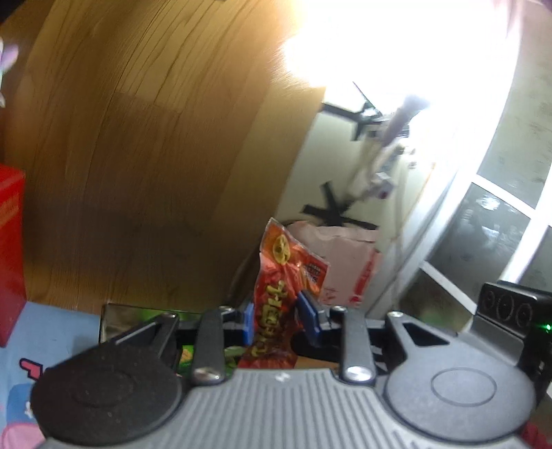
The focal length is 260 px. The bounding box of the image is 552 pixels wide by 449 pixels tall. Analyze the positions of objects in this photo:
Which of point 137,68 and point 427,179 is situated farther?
point 427,179

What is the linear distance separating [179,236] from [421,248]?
575 millimetres

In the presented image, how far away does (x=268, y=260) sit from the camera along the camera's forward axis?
14.8 centimetres

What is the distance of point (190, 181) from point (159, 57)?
0.529 ft

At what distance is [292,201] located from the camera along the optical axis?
0.417 metres

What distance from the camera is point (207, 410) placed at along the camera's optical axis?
47mm

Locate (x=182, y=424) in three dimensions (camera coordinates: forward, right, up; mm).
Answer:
(41, -22, -40)

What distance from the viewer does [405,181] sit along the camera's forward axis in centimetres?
53.8

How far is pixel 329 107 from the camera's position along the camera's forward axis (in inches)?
13.97

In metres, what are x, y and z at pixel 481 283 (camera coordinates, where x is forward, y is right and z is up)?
(0.465, 0.466, -0.109)

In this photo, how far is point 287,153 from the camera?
0.343m

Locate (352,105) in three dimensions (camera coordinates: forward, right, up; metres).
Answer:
(0.370, 0.113, 0.215)

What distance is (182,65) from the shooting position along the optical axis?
22.8 cm

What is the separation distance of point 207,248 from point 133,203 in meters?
0.130

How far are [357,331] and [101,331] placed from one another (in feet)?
0.933

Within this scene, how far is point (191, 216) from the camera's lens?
12.92 inches

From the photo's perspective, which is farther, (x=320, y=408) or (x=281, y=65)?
(x=281, y=65)

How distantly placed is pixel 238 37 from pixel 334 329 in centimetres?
32.0

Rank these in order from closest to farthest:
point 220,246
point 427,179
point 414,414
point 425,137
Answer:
point 414,414 < point 220,246 < point 425,137 < point 427,179

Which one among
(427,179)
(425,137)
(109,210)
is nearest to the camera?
(109,210)

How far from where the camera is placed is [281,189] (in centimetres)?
36.3

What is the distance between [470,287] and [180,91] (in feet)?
2.228
